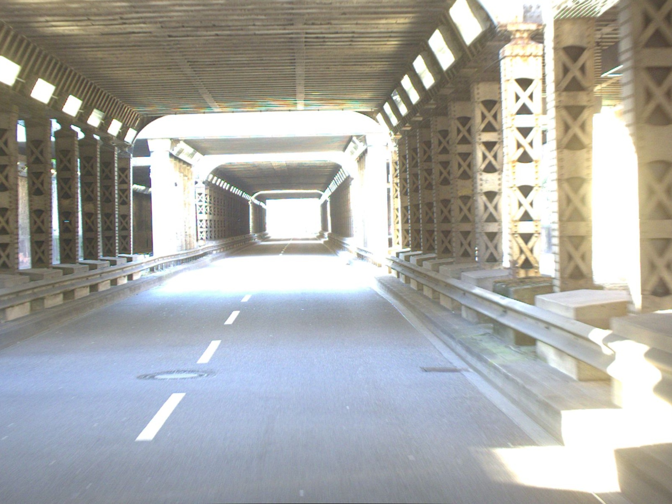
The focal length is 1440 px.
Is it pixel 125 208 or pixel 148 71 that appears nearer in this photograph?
pixel 148 71

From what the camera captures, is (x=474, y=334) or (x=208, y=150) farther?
(x=208, y=150)

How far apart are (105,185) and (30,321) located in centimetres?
1272

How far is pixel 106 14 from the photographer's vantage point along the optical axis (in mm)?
21479

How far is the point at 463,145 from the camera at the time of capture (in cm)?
2433

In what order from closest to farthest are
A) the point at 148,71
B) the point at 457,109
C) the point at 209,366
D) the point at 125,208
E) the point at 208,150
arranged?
1. the point at 209,366
2. the point at 457,109
3. the point at 148,71
4. the point at 125,208
5. the point at 208,150

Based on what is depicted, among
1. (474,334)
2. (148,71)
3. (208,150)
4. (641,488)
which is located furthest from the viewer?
(208,150)

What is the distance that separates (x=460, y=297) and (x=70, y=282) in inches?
309

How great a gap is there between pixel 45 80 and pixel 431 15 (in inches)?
280

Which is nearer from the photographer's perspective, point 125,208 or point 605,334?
point 605,334

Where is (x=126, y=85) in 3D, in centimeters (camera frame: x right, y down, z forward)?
(-473, -375, 3246)

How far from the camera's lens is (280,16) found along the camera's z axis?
73.5ft

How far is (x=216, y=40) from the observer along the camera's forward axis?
2494 centimetres

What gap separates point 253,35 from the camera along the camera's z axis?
24.6 metres

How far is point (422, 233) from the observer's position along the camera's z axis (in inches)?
1480

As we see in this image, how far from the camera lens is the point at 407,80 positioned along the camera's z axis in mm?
33154

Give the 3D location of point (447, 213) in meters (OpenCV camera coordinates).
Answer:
(2.42, -0.82, 31.09)

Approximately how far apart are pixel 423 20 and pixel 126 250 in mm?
16278

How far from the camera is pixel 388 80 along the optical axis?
33190 millimetres

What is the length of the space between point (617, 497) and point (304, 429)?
336cm

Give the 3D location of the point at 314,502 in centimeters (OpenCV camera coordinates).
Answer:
(-12, 140, 811)

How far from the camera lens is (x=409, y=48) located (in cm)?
2710

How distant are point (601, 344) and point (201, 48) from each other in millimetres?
16181
